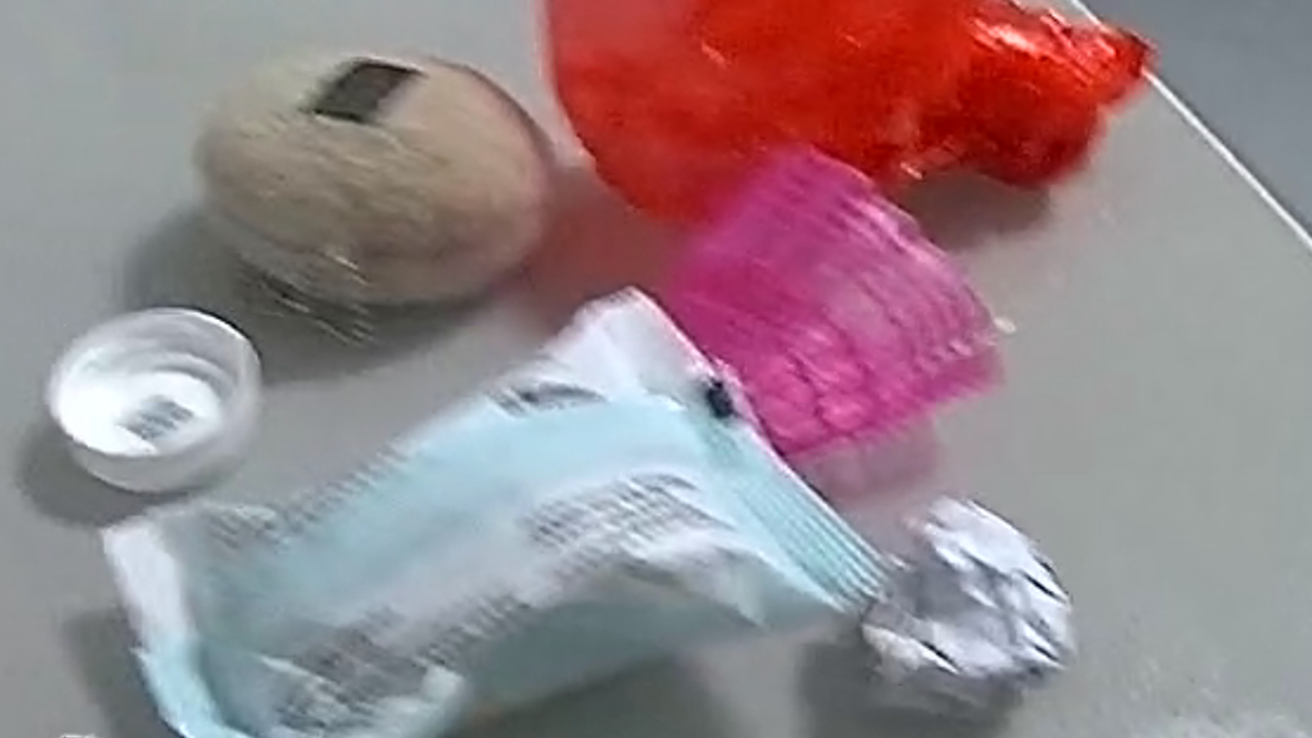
Query: Report x, y, z in m for the beige fuzzy ball, relative to the camera, with axes x right, y down, z forward.
Result: [-0.068, -0.035, 0.274]
Query: Find the blue-white packet in the camera frame (x right, y down, z forward) and report its coordinates in m.
Result: [-0.016, 0.022, 0.209]
